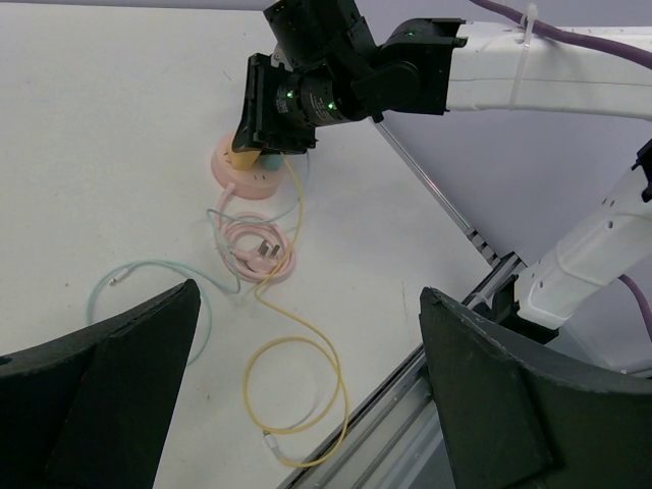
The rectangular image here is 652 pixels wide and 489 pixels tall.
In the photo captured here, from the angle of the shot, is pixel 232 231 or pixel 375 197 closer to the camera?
pixel 232 231

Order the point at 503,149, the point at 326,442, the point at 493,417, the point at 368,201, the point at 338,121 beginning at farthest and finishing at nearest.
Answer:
the point at 503,149, the point at 368,201, the point at 326,442, the point at 338,121, the point at 493,417

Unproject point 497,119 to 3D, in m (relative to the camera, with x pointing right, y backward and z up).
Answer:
(0.310, -0.710, 0.228)

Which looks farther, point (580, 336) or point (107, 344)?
point (580, 336)

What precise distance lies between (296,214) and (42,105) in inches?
13.41

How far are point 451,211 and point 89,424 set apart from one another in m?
0.765

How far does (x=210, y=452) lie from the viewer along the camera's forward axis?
14.79 inches

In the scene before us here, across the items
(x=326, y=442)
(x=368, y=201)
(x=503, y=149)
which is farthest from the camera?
(x=503, y=149)

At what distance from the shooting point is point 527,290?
45.3 centimetres

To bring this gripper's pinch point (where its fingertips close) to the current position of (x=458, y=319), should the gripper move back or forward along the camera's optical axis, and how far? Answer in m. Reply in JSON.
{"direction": "back", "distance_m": 0.041}

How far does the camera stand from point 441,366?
121 millimetres

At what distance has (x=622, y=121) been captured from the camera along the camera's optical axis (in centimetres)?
59.1

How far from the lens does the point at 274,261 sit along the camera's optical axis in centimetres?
51.0

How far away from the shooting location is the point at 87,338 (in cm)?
9.1

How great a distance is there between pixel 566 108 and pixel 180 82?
1.723ft

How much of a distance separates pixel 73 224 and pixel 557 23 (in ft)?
2.351

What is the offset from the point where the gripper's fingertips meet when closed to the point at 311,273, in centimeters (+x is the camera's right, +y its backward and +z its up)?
(-1.2, -38.7, -1.8)

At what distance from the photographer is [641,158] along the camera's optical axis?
344mm

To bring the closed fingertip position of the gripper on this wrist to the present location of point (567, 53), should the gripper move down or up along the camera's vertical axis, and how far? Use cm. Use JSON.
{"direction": "up", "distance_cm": 15.3}

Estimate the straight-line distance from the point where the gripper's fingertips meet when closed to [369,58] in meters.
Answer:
0.247

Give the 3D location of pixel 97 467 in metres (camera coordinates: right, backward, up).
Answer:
(-0.049, -0.084, -0.047)

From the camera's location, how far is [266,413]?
0.418m

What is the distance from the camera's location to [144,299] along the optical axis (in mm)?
418

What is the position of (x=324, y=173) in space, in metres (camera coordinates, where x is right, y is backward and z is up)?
(0.000, -0.649, 0.119)

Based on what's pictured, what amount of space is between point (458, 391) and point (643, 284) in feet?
2.450

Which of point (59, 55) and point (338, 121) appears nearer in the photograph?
point (338, 121)

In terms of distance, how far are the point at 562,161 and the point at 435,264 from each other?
0.909ft
